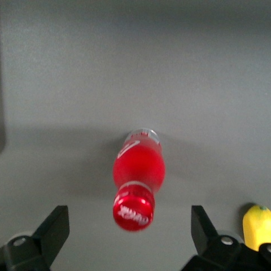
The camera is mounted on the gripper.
The distance from the camera to the coke bottle near (138, 175) is 173 millimeters.
Measured from the camera, the spot at (74, 220) is 345 millimeters away.
The camera is separated from the spot at (30, 245) by 103 millimeters.
Between the spot at (54, 45) and the spot at (202, 259), the nearer to the camera turns out to be the spot at (202, 259).
By my estimate, the spot at (253, 117) is 299 millimeters from the camera.
The distance between the lens and the spot at (234, 199) is 323 millimeters.
The spot at (197, 187) sits 323 millimeters from the camera.
